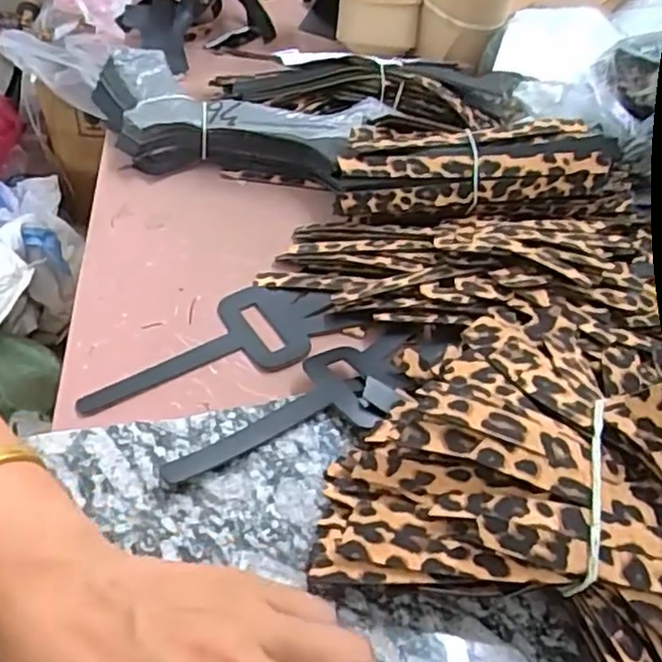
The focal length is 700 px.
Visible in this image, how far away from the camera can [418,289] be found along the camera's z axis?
41.9 centimetres

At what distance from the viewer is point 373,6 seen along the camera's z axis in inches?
23.15

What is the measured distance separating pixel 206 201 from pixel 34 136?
43.12 inches

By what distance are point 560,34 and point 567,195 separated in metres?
0.25

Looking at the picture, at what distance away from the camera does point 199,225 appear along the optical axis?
0.47m

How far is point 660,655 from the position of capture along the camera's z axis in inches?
10.74

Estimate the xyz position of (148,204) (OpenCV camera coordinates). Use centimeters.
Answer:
(-12.4, -8.6, 47.3)

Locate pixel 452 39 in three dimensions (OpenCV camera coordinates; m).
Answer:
(0.102, -0.244, 0.584)

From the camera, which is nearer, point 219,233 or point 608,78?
point 219,233

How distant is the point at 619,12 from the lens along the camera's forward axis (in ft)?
2.33

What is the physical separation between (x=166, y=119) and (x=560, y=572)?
1.230 ft

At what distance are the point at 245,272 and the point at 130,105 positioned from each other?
155 millimetres

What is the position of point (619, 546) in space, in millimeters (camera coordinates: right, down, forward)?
(114, 85, 276)

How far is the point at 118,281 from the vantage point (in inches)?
16.75

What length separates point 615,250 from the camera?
439mm

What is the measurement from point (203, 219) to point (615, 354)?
0.891 feet

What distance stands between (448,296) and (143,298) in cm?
18.2

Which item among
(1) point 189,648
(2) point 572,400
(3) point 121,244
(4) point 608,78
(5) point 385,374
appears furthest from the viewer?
(4) point 608,78

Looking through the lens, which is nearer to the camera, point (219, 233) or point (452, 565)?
point (452, 565)

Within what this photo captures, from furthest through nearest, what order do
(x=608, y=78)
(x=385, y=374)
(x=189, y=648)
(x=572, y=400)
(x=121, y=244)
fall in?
1. (x=608, y=78)
2. (x=121, y=244)
3. (x=385, y=374)
4. (x=572, y=400)
5. (x=189, y=648)

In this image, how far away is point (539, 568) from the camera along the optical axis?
0.28 m

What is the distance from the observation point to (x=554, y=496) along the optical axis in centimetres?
28.8
